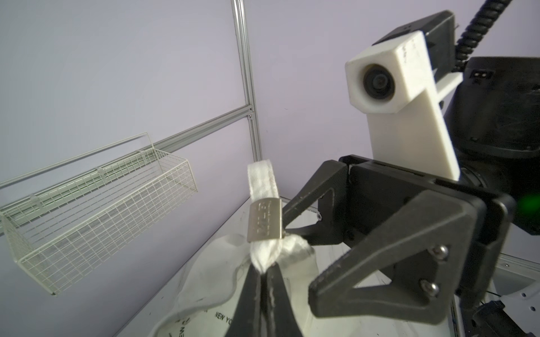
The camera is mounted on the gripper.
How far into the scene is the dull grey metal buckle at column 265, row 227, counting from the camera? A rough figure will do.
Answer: ~10 centimeters
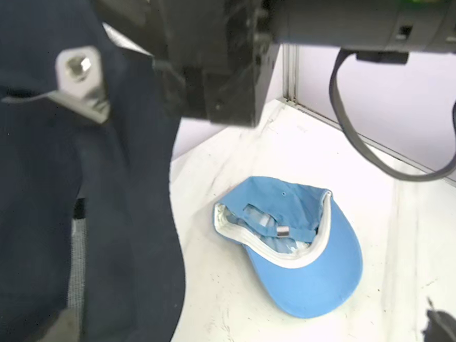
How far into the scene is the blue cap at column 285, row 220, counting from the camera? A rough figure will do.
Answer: ~61 centimeters
